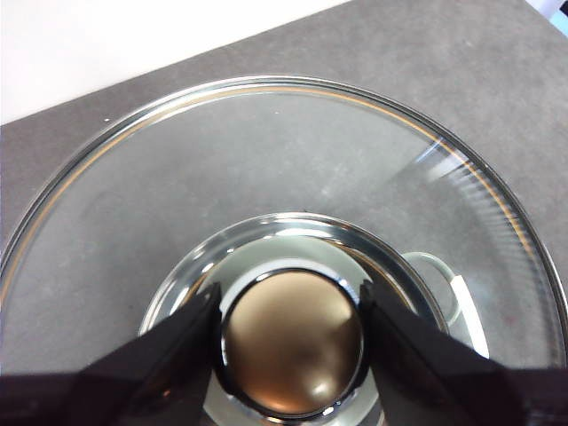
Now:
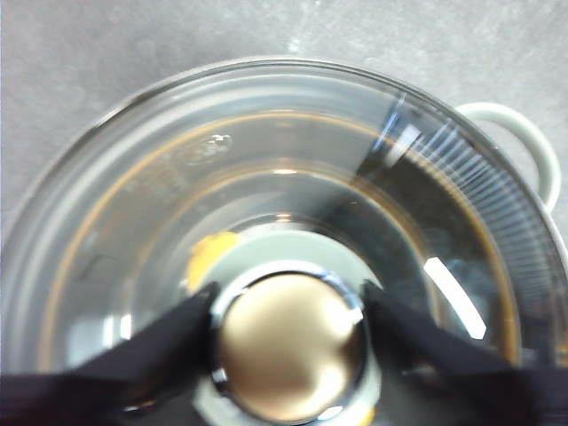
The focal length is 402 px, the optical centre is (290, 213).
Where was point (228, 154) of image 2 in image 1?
hidden
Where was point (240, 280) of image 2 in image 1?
moved
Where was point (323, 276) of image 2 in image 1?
moved
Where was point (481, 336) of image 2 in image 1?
hidden
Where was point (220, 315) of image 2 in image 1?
moved
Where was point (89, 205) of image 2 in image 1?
hidden
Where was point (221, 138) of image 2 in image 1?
hidden
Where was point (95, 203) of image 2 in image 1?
hidden
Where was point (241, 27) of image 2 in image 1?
[301, 175]
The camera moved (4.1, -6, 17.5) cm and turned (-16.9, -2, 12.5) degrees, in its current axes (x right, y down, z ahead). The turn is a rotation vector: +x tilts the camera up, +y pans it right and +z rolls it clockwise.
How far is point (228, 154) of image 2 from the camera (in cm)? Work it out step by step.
In image 1: hidden, so can't triangulate
Estimated depth ≈ 18.8 cm
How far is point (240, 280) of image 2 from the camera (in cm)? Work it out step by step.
In image 1: it moved, so can't triangulate
Estimated depth ≈ 10.7 cm
